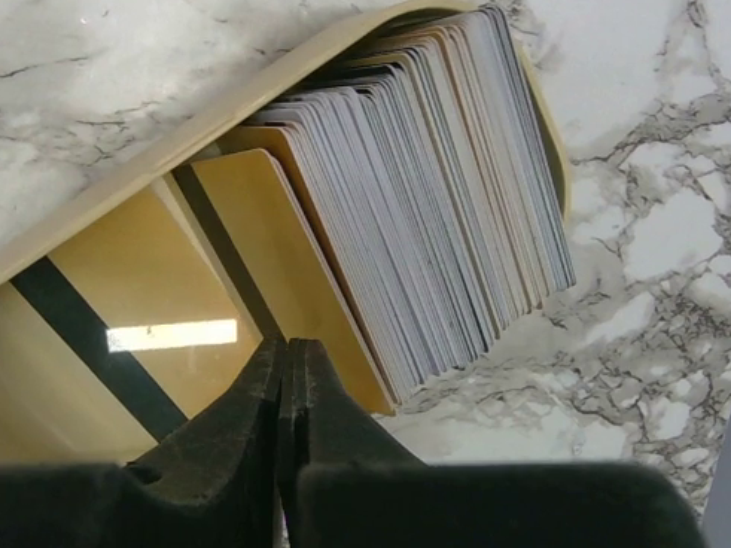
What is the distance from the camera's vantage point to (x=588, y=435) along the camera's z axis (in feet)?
1.017

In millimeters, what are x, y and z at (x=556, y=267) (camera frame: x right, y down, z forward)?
(56, -2, 194)

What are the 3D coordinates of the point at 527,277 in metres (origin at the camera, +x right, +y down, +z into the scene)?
(0.047, 0.001, 0.191)

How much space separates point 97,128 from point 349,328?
0.094 m

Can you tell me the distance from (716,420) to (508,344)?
15.2 centimetres

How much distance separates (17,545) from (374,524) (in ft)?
0.057

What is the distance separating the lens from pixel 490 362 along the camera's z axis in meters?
0.272

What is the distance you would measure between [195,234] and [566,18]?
0.158 meters

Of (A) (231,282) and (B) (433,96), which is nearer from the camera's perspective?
(B) (433,96)

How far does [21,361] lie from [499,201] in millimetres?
148

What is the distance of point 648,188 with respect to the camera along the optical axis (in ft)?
0.930

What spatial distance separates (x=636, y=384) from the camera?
315mm

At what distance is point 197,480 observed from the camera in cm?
7.1

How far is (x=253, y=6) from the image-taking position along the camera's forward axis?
19.4cm

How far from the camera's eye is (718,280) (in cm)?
31.9

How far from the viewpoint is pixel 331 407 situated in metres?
0.099

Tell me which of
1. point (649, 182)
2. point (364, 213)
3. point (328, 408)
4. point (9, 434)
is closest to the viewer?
point (328, 408)

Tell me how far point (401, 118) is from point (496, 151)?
3.1 cm

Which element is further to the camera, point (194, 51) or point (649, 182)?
point (649, 182)

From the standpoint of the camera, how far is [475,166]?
17.5 cm

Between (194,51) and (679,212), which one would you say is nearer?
(194,51)

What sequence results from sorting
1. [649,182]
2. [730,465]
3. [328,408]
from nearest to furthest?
[328,408]
[649,182]
[730,465]

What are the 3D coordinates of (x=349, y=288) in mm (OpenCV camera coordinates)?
(-5, 4, 167)
